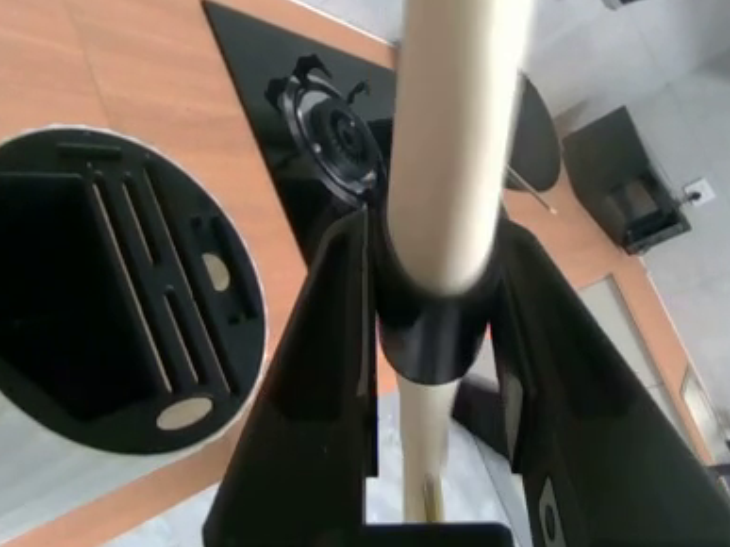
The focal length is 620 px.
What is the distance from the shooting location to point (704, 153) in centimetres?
153.7

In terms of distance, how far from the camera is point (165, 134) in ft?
1.948

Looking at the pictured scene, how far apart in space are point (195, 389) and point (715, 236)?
1615 millimetres

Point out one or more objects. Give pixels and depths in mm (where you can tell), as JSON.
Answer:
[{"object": "black cooktop", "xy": [331, 125], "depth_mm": 820}, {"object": "knife handle", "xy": [463, 87]}]

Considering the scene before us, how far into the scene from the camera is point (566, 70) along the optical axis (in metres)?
1.418

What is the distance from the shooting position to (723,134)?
1509 mm

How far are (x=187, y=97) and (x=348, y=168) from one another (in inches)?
9.25

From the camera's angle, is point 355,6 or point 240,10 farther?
point 355,6

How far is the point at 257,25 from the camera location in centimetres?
81.2

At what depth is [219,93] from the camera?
2.288 feet

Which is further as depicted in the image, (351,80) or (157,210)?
(351,80)

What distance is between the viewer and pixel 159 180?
275 mm

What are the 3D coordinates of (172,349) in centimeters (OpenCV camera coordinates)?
(-7.9, 3.1, 25.2)

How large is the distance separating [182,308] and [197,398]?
39mm

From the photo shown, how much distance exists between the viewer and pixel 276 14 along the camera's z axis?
34.42 inches

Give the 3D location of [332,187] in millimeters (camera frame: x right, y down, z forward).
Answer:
(-42, -112, 796)

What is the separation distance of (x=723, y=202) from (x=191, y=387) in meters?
1.626

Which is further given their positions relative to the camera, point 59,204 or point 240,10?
point 240,10
